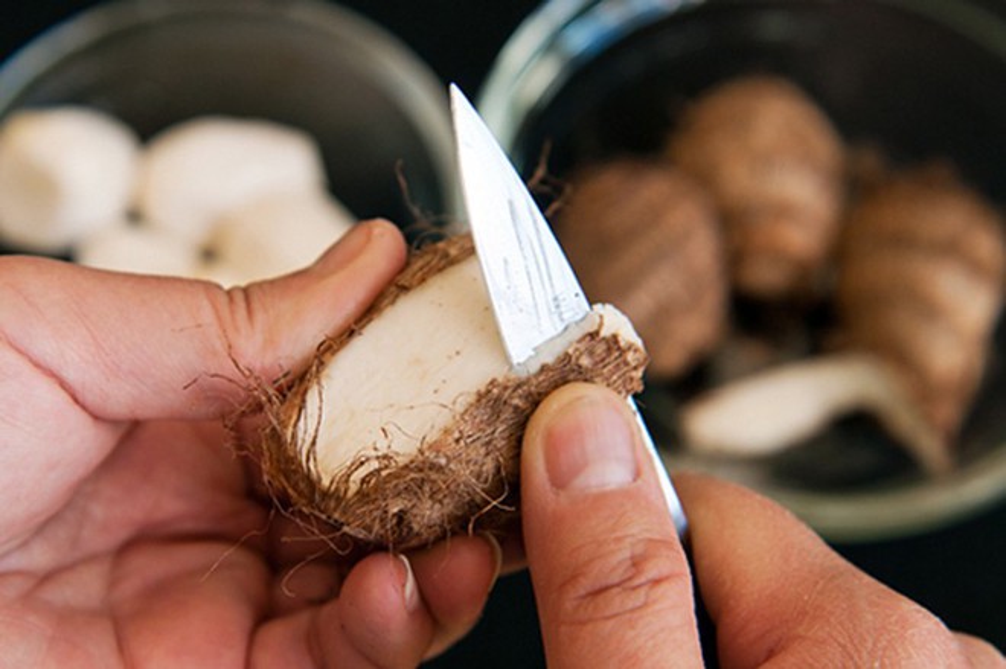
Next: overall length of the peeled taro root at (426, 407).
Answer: 6.2 cm
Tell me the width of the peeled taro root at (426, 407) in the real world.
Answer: 4.0 cm
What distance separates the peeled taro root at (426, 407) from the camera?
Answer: 26.4 cm
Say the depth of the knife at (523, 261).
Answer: 25.5 cm
